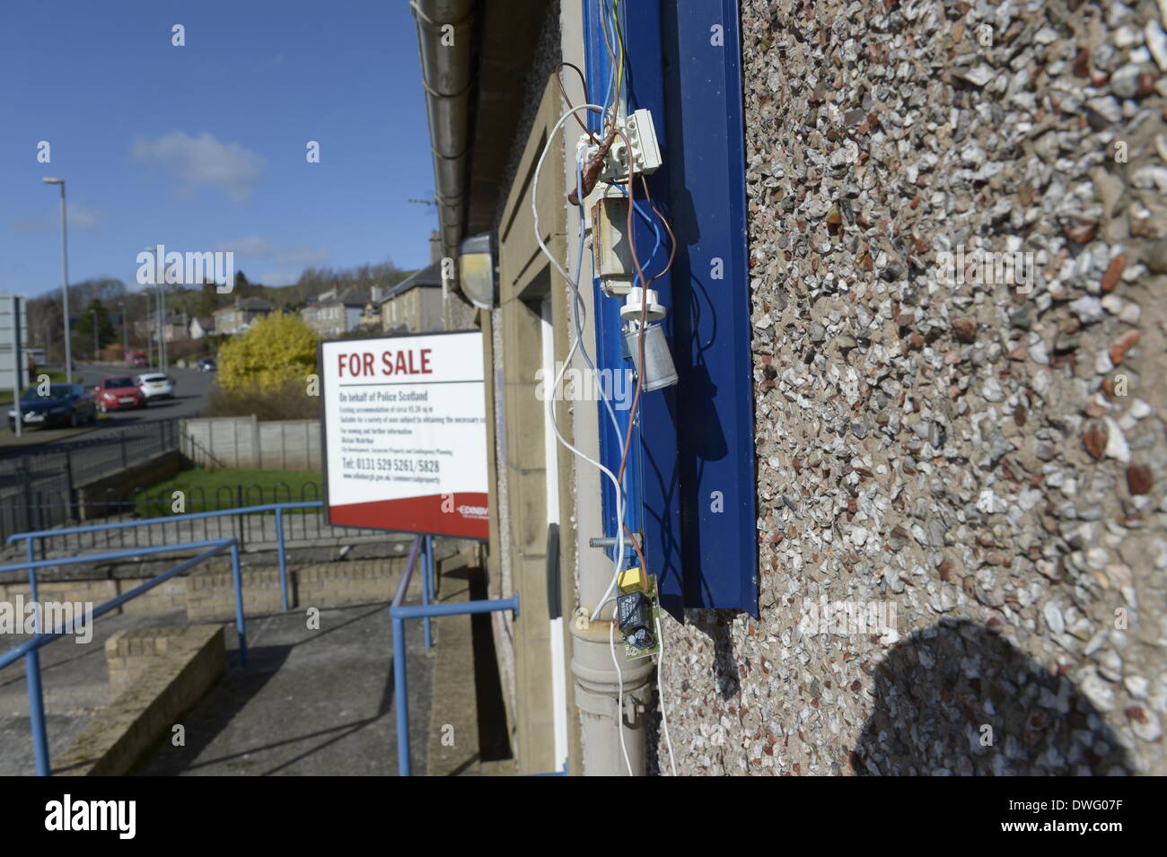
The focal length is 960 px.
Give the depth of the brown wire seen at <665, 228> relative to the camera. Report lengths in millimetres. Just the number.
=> 1149
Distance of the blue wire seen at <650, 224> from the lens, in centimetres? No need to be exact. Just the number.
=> 115
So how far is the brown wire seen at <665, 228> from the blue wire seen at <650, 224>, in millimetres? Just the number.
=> 19
